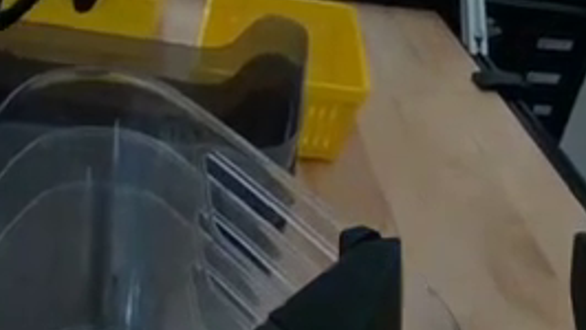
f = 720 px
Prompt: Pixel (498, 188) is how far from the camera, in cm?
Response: Pixel (498, 188) sits about 51.5 cm away.

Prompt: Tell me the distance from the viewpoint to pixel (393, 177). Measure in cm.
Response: The camera is 50.8 cm from pixel (393, 177).

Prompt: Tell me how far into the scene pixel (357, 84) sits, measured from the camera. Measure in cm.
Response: It's roughly 49.9 cm from the lens.

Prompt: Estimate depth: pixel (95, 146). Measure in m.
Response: It's roughly 0.268 m from the lens.

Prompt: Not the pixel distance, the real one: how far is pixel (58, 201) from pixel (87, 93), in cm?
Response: roughly 4.3 cm

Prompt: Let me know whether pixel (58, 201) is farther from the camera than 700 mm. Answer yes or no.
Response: No.

